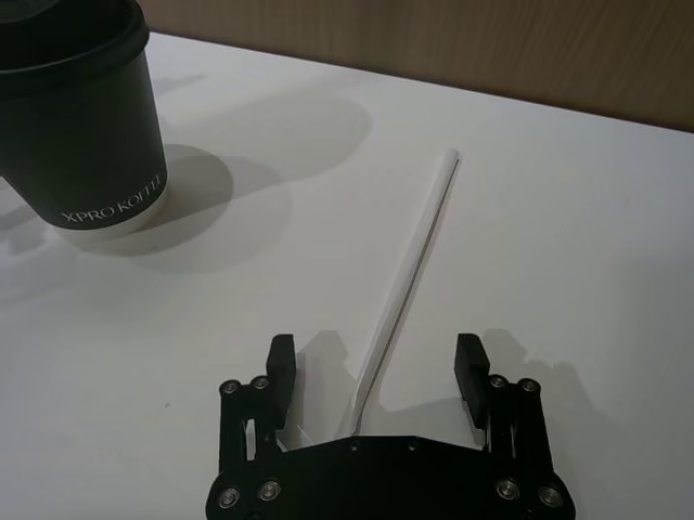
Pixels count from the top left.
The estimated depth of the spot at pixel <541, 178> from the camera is 274 mm.
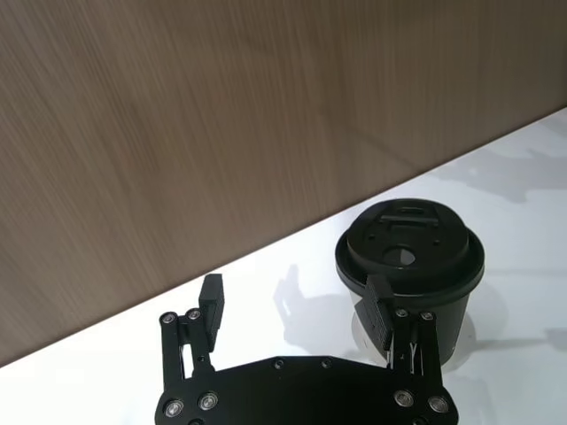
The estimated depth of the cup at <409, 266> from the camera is 190 mm.
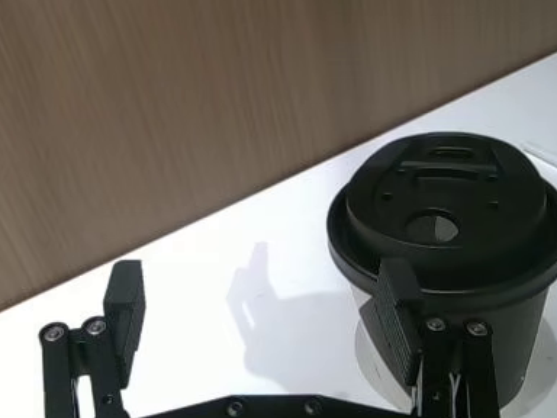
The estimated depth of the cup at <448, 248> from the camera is 193 mm.
